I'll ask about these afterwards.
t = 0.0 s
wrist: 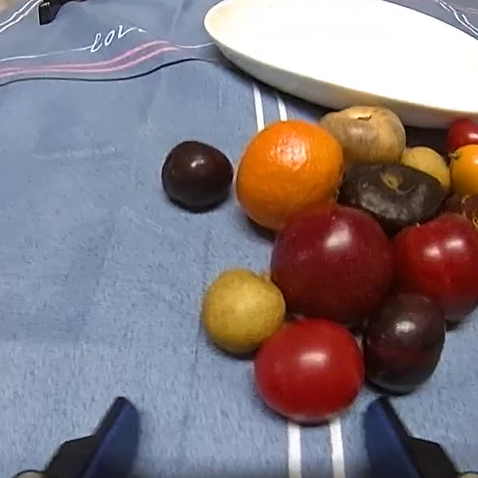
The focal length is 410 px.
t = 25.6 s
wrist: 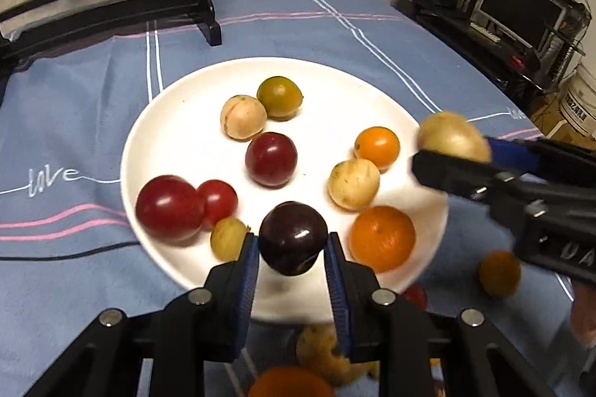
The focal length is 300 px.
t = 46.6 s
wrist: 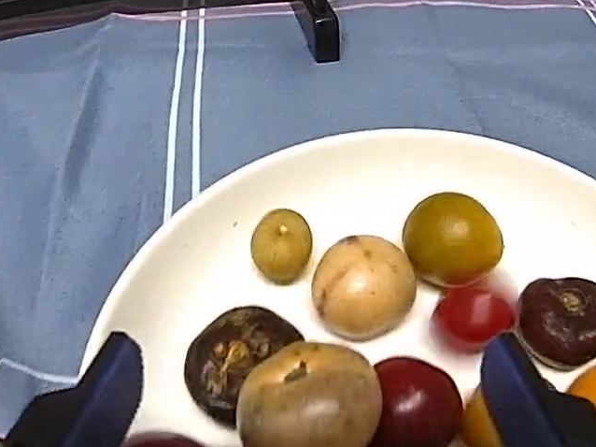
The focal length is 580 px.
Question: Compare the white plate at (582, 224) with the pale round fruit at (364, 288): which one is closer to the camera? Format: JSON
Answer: {"value": "pale round fruit"}

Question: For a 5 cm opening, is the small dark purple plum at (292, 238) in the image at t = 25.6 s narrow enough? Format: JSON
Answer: {"value": true}

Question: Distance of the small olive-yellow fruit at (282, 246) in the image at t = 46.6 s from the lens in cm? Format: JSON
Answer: {"value_cm": 23}

